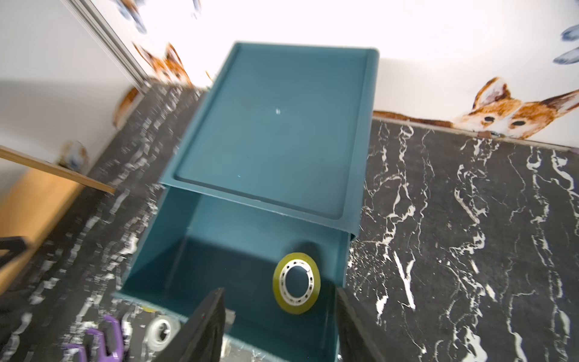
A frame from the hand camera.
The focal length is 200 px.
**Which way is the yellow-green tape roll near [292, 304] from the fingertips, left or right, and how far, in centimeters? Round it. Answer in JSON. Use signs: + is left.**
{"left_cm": -1}

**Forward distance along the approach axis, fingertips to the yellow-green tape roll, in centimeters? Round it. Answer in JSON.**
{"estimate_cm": 6}

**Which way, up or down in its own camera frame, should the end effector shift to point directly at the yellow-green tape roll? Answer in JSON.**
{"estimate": "down"}

